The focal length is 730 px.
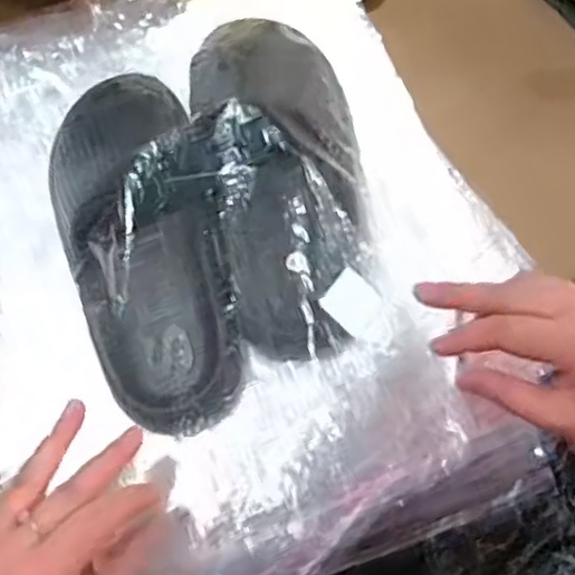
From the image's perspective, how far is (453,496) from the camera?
0.47 metres

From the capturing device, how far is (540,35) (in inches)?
25.66

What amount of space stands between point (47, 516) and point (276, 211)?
0.22 metres

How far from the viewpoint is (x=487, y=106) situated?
0.69m

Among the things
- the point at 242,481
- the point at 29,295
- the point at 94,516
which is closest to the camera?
the point at 94,516

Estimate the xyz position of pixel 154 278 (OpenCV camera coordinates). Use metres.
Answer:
(-0.083, -0.008, 0.454)

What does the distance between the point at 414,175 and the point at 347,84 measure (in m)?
0.09

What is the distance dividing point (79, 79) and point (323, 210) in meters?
0.27

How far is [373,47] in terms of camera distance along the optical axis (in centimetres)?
56.1

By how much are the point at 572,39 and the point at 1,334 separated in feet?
1.76

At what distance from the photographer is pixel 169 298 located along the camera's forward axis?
1.493 feet

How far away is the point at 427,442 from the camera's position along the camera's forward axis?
1.508 ft

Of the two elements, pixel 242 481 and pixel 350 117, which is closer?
pixel 242 481

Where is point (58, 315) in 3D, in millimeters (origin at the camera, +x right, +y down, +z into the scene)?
(-159, 17, 508)

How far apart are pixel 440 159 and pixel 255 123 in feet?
0.51

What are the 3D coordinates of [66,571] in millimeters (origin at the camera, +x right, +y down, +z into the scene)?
(-109, 138, 375)

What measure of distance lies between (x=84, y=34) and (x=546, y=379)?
46.3 cm

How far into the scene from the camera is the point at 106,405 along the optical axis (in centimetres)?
48.1

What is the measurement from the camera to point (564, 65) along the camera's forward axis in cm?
63.7

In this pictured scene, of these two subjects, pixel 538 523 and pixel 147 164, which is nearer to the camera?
pixel 147 164

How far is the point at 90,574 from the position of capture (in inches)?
15.01

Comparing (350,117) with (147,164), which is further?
(350,117)

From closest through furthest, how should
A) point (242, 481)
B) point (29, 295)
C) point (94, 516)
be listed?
1. point (94, 516)
2. point (242, 481)
3. point (29, 295)
